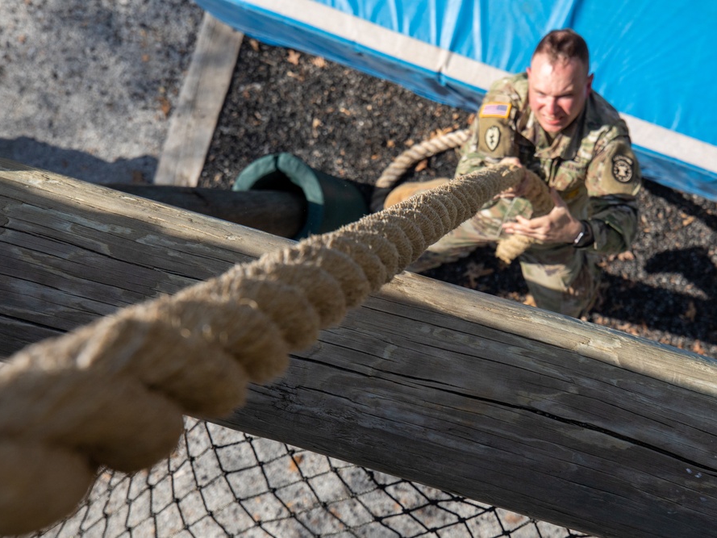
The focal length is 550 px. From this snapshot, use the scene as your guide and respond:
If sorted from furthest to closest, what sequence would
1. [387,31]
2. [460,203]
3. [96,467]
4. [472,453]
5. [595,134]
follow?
[387,31] → [595,134] → [460,203] → [472,453] → [96,467]

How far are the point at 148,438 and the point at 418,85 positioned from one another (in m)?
3.94

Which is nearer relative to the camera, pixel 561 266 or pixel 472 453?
pixel 472 453

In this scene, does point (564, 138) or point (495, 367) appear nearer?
point (495, 367)

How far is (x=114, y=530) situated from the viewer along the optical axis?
11.1ft

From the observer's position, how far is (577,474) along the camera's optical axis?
3.79ft

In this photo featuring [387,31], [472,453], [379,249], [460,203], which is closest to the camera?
[379,249]

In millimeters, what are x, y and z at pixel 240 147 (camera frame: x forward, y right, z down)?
(4366, -947, -979)

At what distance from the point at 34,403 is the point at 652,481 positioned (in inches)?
46.7

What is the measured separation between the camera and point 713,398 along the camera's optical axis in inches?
49.2

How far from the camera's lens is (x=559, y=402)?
120 centimetres

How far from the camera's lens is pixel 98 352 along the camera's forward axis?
516 millimetres

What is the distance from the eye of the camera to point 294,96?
14.6ft

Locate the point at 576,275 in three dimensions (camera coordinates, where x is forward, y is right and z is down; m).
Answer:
(3.58, 1.42, 0.04)

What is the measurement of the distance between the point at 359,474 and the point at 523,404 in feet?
8.55

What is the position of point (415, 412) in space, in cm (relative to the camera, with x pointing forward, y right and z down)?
(118, 12, 31)

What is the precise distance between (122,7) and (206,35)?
74cm

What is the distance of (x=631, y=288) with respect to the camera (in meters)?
4.12

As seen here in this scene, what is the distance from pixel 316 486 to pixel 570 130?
269 centimetres

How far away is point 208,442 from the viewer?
3.60m

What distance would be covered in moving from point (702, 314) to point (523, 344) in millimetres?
3503

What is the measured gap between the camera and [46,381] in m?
0.47

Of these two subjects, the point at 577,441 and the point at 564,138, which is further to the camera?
the point at 564,138
